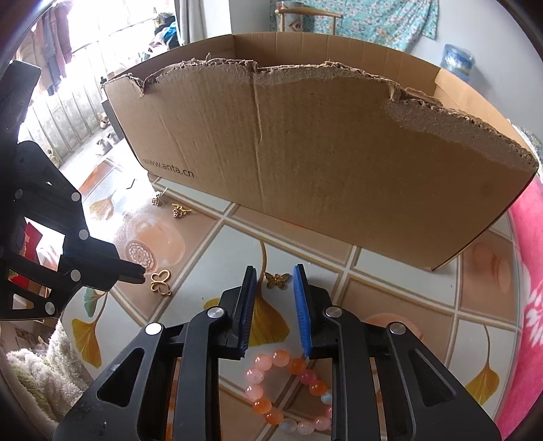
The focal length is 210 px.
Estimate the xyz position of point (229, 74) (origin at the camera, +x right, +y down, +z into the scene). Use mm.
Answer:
(-22, -68, 75)

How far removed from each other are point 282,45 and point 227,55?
0.09 metres

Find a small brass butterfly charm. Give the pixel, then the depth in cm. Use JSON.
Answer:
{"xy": [277, 281], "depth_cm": 13.3}

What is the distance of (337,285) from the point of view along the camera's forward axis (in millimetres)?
130

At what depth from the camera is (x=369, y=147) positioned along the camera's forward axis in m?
0.08

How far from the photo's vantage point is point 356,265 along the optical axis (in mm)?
137

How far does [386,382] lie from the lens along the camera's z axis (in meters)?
0.05

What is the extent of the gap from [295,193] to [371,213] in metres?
0.05

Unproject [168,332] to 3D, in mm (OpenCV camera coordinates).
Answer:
(-45, 45, 69)

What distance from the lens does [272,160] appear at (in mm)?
113

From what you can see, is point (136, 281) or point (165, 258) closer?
point (136, 281)

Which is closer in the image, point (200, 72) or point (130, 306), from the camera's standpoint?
point (200, 72)

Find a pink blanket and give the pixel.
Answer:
[529,271]

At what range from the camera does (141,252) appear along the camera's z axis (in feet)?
0.48

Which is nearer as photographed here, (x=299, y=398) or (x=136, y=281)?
(x=299, y=398)

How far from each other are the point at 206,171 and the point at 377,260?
143 millimetres

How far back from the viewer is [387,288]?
0.13 metres

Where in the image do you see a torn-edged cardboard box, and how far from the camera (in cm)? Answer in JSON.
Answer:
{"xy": [322, 163], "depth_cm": 10.0}

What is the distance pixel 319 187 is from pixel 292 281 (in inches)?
2.46

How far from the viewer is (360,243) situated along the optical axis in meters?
0.14
